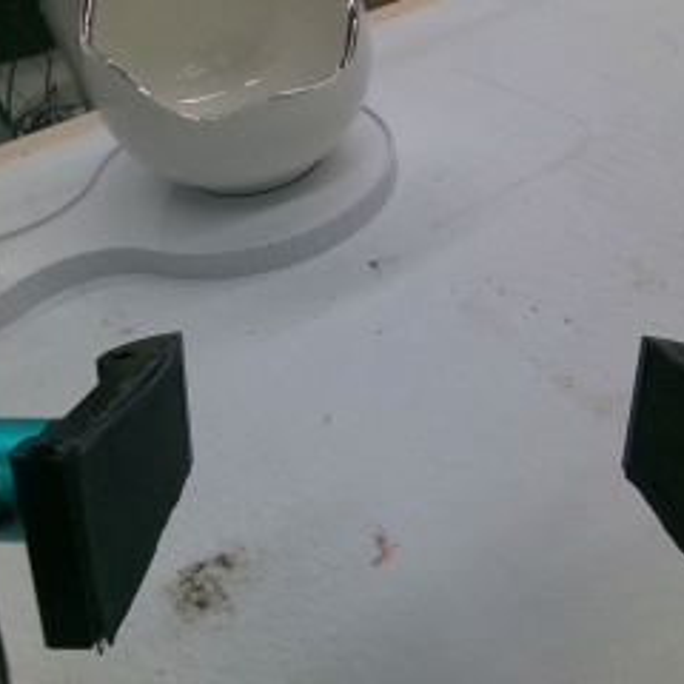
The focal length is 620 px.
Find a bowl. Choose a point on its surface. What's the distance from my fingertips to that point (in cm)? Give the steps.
Where the fingertips would meet: pixel (400, 383), depth ≈ 11.4 cm
Bowl: pixel (229, 86), depth ≈ 34.8 cm
Forward = object depth − fingertip depth = 34.8 − 11.4 = 23.4 cm
Right of the fingertips ≈ -7.6 cm
Down from the fingertips ≈ -15.1 cm
Straight-line distance = √(forward² + right² + down²) = √(23.4² + (-7.6)² + (-15.1)²) = 28.9 cm
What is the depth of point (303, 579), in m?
0.19
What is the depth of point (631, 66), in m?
0.43
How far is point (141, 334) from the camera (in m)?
0.27
